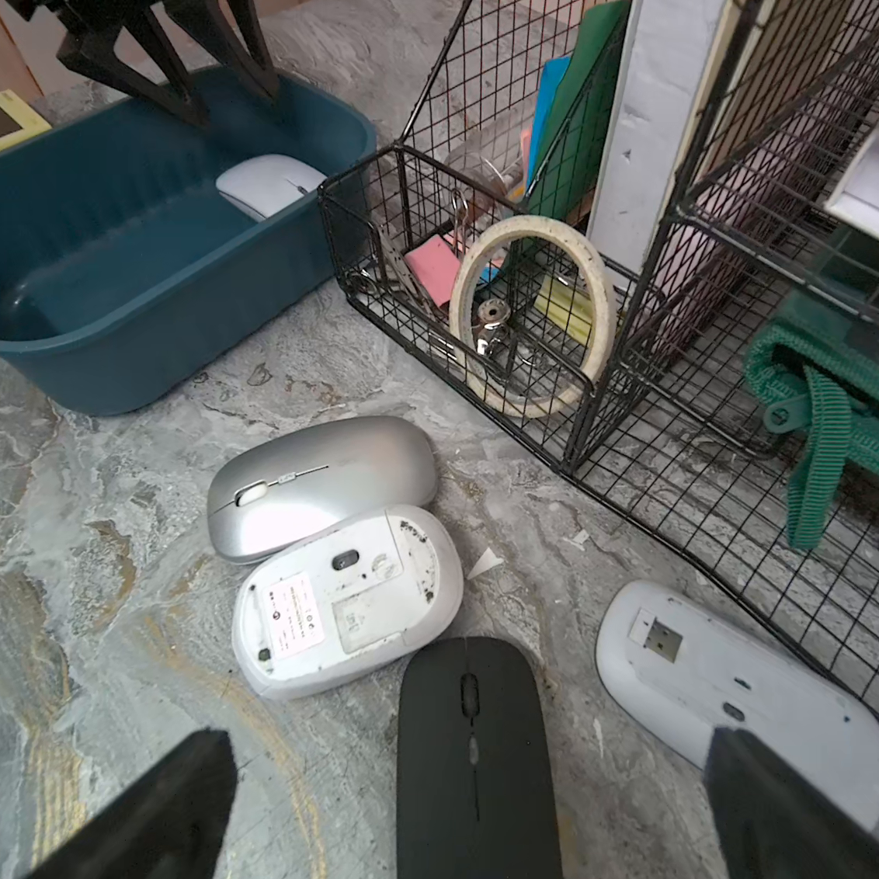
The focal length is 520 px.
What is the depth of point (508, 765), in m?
0.194
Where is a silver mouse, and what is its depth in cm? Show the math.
Pixel: (323, 484)
Edge pixels: (207, 520), (431, 444)
Apparent size = √((431 − 207)² + (520 − 444)²) = 237 px
Physical size ≈ 11.2 cm
Distance = focal length × physical size ÷ apparent size = 520 × 11.2 ÷ 237 = 24.6 cm
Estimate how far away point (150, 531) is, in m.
0.261
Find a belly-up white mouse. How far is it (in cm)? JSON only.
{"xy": [347, 602], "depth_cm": 21.6}
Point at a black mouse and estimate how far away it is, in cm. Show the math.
Pixel: (475, 808)
Edge pixels: (396, 786), (552, 783)
Apparent size = √((552 − 396)² + (786 − 783)²) = 156 px
Physical size ≈ 5.7 cm
Distance = focal length × physical size ÷ apparent size = 520 × 5.7 ÷ 156 = 19.0 cm
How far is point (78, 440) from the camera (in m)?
0.287
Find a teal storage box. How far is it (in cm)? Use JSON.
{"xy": [97, 338], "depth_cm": 24.4}
